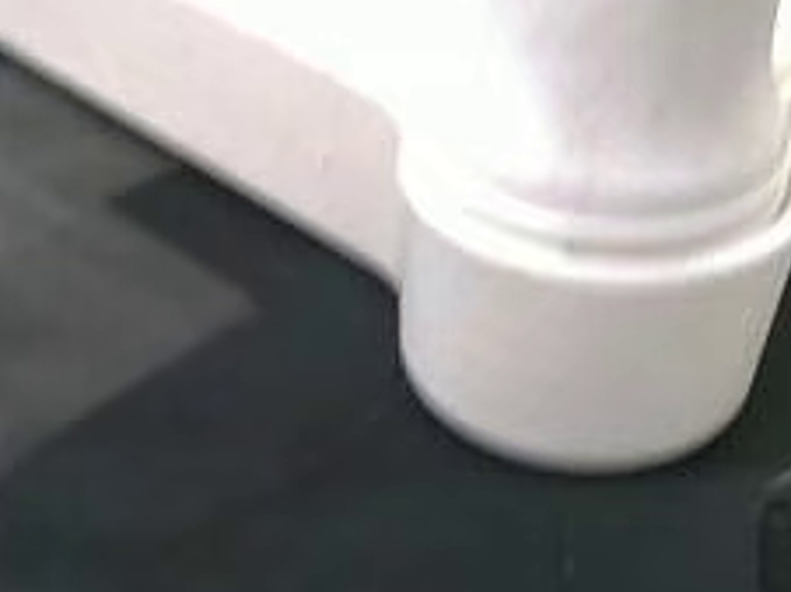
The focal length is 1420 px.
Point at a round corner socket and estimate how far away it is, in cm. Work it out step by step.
Location: (607, 362)
Edge pixels: (400, 315), (774, 308)
Span in pixels = √((774 − 400)² + (315 − 308)²) = 374 px
Physical span ≈ 5.4 cm
Distance from the camera = focal length × physical span ÷ span in pixels = 1420 × 5.4 ÷ 374 = 20.5 cm
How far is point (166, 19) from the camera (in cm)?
26.9
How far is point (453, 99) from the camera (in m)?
0.211
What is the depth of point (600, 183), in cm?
18.8
